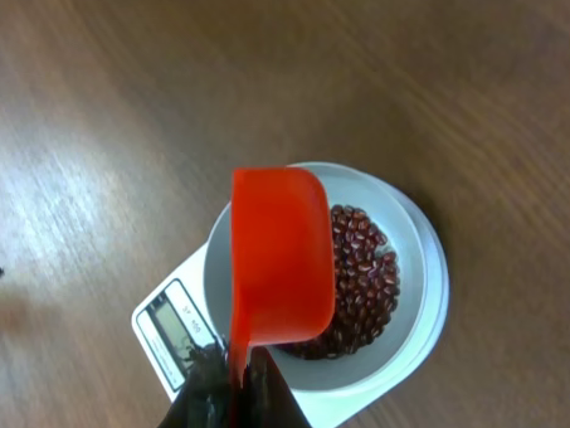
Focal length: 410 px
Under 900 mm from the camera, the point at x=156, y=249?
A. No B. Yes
B
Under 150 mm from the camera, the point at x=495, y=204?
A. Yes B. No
B
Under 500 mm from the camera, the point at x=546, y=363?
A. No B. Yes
B
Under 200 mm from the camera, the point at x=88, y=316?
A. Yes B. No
B
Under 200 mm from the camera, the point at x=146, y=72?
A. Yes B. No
B
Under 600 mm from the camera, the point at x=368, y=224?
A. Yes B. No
A
